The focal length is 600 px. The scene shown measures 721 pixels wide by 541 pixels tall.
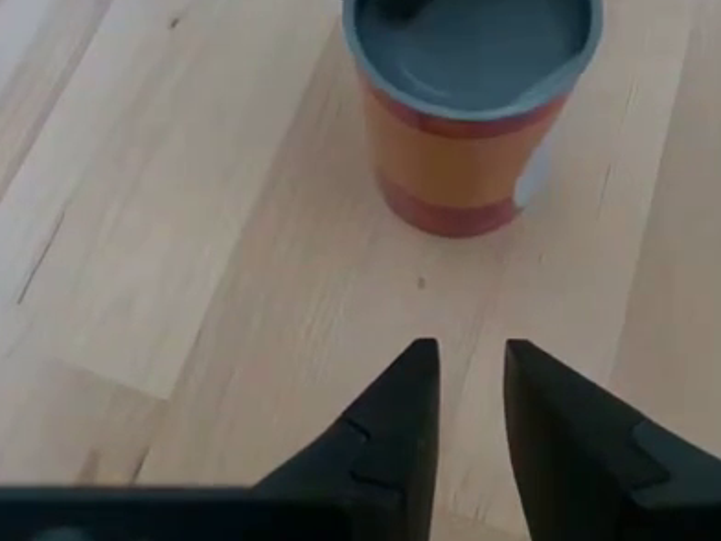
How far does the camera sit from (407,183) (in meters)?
0.183

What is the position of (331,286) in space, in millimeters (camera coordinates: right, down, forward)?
(-10, 6, 218)

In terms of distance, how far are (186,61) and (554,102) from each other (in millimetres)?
168

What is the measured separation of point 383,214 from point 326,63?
7.0 cm

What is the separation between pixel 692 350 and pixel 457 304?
84 millimetres

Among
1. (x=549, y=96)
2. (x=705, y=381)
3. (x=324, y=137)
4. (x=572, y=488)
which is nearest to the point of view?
(x=572, y=488)

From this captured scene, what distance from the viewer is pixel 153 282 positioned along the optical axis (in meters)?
0.225

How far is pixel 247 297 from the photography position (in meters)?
0.220

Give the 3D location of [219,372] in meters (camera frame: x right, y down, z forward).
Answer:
(-0.048, 0.035, 0.213)

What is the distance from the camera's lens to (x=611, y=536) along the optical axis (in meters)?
0.058

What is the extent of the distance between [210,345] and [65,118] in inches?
4.43

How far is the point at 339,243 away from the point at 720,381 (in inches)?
5.60

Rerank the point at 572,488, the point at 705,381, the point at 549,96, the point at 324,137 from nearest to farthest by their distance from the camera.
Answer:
the point at 572,488 < the point at 549,96 < the point at 705,381 < the point at 324,137

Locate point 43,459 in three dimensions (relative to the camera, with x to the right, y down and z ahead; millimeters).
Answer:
(-106, 64, 211)

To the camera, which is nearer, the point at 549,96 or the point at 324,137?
the point at 549,96

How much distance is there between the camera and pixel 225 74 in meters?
0.247

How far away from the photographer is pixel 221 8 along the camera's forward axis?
0.842 ft

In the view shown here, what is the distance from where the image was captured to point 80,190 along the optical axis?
23.9cm

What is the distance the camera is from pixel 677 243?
20.8 cm

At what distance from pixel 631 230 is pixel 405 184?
0.296ft

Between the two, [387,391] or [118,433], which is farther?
[118,433]

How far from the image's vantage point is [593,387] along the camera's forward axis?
0.081m

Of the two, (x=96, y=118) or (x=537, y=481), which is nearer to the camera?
(x=537, y=481)
